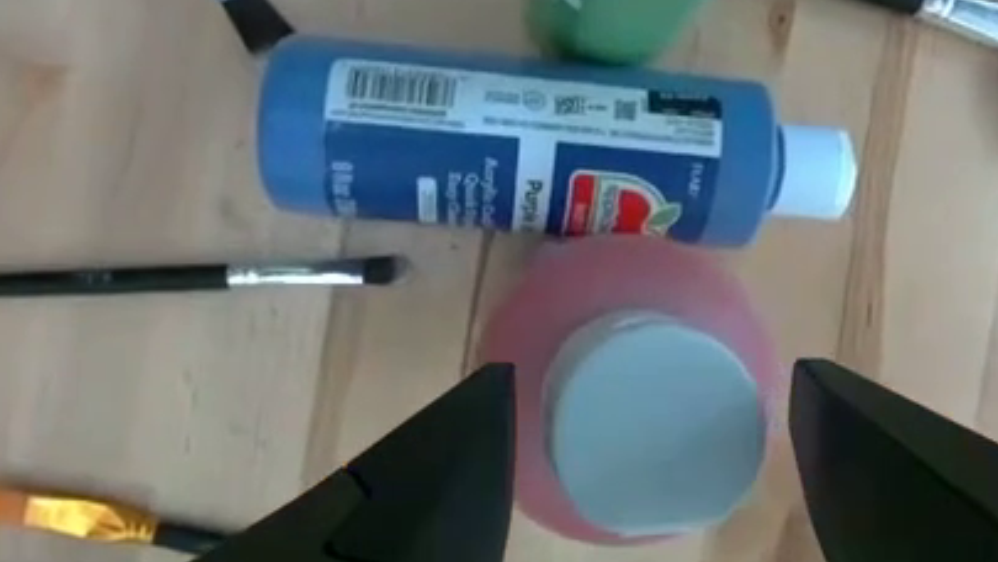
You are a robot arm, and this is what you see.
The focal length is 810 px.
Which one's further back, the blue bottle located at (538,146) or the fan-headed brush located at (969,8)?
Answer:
fan-headed brush
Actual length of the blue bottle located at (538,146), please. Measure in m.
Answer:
0.163
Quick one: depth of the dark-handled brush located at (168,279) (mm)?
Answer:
241
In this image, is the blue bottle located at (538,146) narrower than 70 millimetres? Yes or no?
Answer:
yes
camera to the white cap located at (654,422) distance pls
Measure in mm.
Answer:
99
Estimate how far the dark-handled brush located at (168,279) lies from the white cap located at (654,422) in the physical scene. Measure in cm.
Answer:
19.7
